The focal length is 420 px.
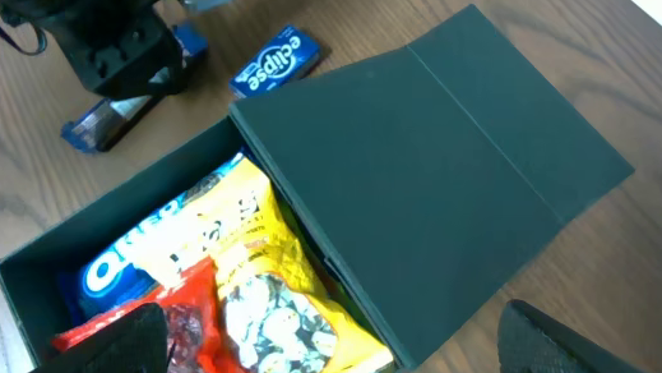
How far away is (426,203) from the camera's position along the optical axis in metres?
0.288

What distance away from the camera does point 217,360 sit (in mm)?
259

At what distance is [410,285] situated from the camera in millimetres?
252

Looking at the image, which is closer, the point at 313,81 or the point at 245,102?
the point at 245,102

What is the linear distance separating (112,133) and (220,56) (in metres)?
0.116

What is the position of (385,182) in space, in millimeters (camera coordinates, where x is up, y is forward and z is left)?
(3, 285, -38)

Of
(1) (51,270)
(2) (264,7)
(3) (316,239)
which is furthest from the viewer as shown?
(2) (264,7)

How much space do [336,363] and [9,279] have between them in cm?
21.4

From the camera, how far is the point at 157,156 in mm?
359

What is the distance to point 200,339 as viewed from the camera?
0.257m

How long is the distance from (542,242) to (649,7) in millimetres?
251

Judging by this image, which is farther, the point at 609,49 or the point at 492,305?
the point at 609,49

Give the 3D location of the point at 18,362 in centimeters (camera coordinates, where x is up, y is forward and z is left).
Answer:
(-13.8, 32.0, 24.5)

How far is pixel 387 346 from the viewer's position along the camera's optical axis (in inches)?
9.26

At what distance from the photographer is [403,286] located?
0.821 feet

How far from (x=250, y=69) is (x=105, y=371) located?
30.7cm

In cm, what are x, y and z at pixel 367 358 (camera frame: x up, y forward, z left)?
(-10.6, 25.7, -2.3)

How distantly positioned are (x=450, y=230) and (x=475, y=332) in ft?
0.284

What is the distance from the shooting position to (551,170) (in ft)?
1.105

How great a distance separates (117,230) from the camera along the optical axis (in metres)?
0.308

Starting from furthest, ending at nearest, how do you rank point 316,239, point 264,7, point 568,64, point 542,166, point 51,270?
point 264,7 > point 568,64 > point 542,166 > point 51,270 > point 316,239

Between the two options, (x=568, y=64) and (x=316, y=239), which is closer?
(x=316, y=239)

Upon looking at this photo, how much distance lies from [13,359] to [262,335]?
217mm
